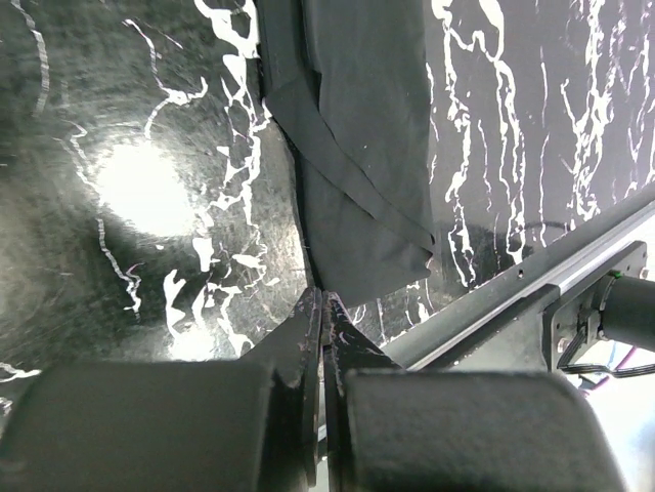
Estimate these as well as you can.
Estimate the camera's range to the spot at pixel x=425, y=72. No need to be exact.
22 cm
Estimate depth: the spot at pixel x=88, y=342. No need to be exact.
14 cm
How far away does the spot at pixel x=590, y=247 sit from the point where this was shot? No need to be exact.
40 cm
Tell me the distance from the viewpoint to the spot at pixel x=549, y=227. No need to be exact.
32 cm
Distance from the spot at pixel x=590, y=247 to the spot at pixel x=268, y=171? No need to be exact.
37 cm
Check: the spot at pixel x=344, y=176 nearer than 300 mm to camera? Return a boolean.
True
